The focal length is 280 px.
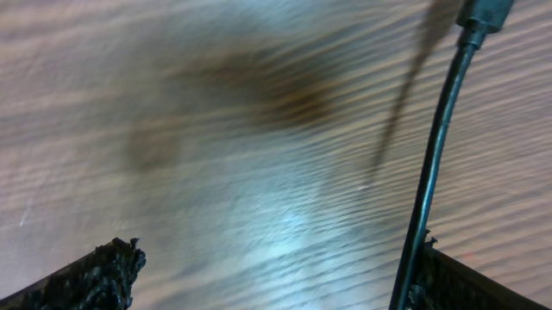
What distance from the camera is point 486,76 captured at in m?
0.116

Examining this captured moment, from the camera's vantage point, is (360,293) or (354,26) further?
(360,293)

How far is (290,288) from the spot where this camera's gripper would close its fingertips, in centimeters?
6.9

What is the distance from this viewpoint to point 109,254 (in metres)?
0.080

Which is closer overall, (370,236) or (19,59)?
(19,59)

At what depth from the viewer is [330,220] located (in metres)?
0.137

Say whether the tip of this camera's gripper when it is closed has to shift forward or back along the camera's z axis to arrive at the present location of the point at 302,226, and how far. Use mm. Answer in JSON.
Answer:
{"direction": "forward", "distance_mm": 43}

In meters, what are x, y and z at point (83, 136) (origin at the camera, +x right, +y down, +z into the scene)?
(-0.080, -0.007, 0.116)

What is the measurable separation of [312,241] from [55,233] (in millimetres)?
124

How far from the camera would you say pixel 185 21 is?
10.3cm

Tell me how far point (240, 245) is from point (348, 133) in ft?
0.249

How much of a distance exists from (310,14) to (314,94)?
3.0cm

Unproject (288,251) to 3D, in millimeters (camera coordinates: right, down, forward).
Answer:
(8, 50, 142)

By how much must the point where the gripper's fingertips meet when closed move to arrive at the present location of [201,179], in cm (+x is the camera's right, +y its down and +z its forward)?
(-3.2, -2.3, 3.1)

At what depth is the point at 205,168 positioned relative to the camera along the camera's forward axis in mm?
124

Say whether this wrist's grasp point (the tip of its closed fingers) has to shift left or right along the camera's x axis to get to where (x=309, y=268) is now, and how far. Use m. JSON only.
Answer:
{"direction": "right", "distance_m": 0.019}

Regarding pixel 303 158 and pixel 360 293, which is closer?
pixel 303 158

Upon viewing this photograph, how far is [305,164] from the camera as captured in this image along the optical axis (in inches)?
4.96

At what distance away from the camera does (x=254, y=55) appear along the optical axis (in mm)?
109

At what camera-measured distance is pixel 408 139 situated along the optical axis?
0.124 m

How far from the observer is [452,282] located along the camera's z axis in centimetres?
7.2

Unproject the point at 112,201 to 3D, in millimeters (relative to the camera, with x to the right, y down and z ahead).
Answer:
(-74, 22, 128)

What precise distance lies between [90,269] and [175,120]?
0.063m

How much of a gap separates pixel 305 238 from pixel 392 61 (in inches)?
3.55

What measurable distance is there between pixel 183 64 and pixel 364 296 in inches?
5.95
